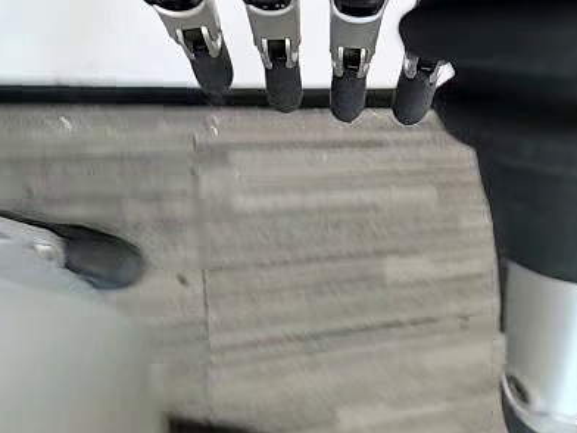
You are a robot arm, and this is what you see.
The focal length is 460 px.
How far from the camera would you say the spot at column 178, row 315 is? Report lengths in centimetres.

Looks like 58.6 centimetres.

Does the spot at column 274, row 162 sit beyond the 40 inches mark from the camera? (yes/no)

No.

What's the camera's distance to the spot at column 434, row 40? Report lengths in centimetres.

Its depth is about 6.1 centimetres.

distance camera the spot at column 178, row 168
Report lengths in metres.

0.597 metres.

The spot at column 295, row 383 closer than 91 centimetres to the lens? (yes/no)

Yes.

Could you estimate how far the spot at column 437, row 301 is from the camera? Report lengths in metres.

0.641 metres, roughly.

